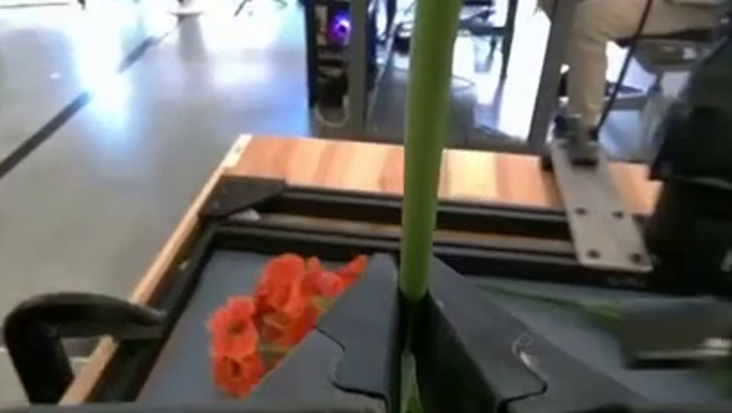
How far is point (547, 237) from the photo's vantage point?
1.507 feet

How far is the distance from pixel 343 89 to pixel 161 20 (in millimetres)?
1665

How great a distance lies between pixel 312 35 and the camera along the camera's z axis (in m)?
2.267

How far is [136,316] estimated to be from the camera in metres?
0.356

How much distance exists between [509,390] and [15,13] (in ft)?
13.595

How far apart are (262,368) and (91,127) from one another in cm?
228.8

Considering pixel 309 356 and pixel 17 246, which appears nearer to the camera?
pixel 309 356

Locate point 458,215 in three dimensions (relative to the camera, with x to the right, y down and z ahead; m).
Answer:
(0.074, 0.007, 0.473)

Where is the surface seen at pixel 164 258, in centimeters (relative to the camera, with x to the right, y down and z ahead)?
(-14.8, 3.8, 42.6)

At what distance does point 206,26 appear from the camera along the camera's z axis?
3310mm

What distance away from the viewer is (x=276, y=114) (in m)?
2.434

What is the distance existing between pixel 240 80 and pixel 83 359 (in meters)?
2.471

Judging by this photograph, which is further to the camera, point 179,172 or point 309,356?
point 179,172

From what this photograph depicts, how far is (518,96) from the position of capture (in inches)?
92.83

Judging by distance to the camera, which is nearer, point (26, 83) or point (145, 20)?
point (26, 83)

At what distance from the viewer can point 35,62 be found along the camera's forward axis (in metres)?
2.846

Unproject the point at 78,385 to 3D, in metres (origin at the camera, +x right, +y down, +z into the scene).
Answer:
(-0.168, 0.104, 0.339)

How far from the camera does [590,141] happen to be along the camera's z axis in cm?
55.4

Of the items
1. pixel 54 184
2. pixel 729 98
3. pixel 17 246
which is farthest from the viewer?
pixel 54 184

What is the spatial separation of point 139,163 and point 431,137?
7.174 feet

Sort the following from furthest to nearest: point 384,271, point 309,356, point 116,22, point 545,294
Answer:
point 116,22, point 545,294, point 384,271, point 309,356

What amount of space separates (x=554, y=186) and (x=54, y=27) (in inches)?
136.89

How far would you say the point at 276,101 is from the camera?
2531mm
